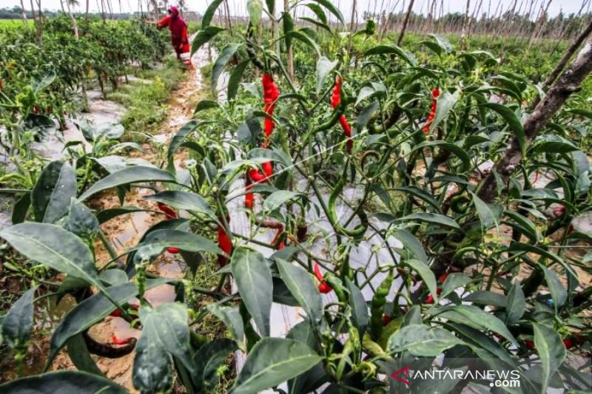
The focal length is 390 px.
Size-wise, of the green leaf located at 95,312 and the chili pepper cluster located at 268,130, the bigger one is the chili pepper cluster.
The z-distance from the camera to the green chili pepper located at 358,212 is 521 millimetres.
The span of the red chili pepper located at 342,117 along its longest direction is 120 millimetres.
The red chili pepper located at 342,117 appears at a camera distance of 598 millimetres.
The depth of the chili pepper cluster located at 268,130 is 621 millimetres.
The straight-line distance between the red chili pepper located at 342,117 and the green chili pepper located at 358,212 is 164 millimetres.
